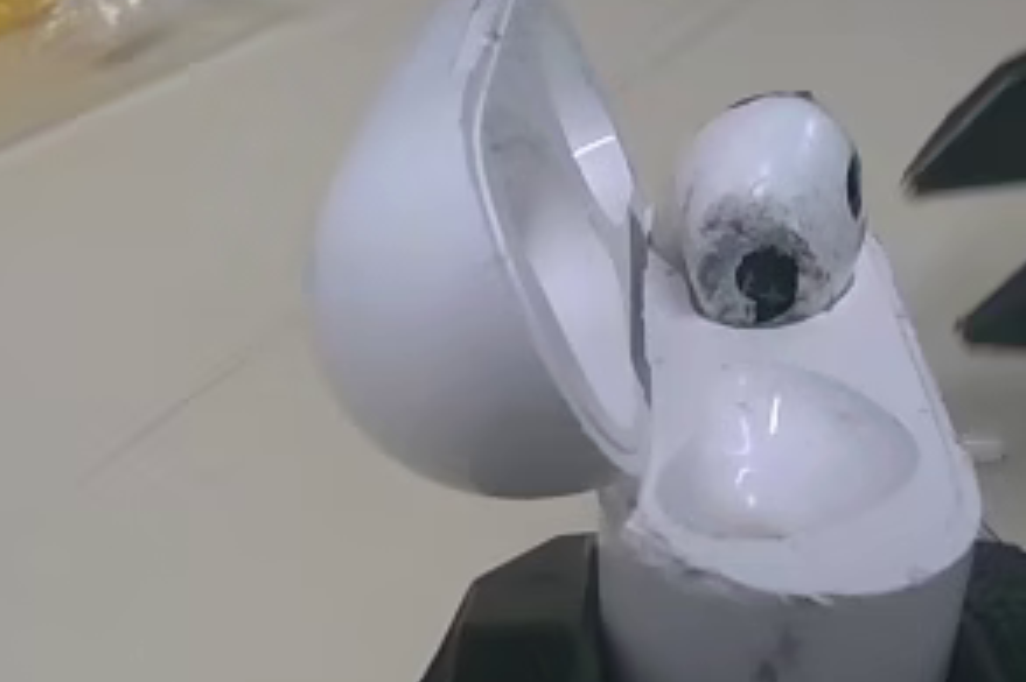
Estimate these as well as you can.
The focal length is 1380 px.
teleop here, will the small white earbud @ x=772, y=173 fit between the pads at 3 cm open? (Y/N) Y
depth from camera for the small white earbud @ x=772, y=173 The small white earbud @ x=772, y=173 sits about 3.2 in away.
